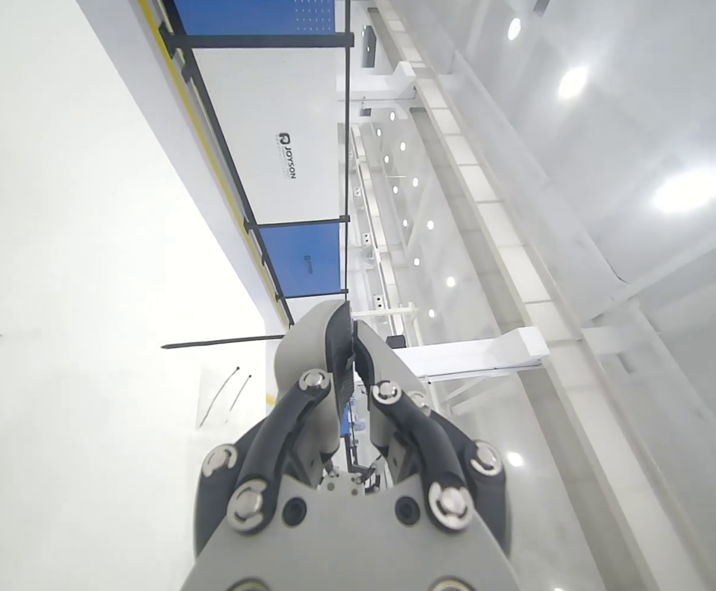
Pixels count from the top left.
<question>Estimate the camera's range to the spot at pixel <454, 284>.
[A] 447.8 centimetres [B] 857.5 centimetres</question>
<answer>A</answer>
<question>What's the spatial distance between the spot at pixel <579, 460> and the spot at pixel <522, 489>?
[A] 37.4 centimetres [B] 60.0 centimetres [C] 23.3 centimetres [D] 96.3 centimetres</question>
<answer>D</answer>
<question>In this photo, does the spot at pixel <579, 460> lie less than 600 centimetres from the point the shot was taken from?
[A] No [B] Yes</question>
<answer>B</answer>
